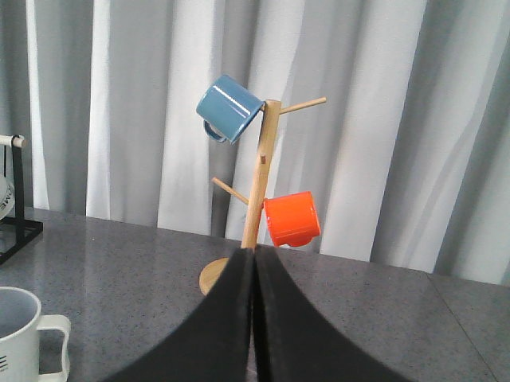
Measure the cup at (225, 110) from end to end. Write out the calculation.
True size ≈ 6.8 cm
Edges: (204, 95), (246, 125)
Size in pixels = √((246 - 204)² + (125 - 95)²) = 52 px
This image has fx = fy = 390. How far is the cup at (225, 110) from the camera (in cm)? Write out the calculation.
Distance from the camera = focal length · true size / size in pixels = 390 · 6.8 / 52 = 51.0 cm
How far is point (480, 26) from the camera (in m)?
0.59
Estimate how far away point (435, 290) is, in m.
0.69
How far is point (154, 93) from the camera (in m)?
0.70
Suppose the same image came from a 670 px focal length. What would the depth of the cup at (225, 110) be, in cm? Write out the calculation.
Distance from the camera = focal length · true size / size in pixels = 670 · 6.8 / 52 = 87.6 cm
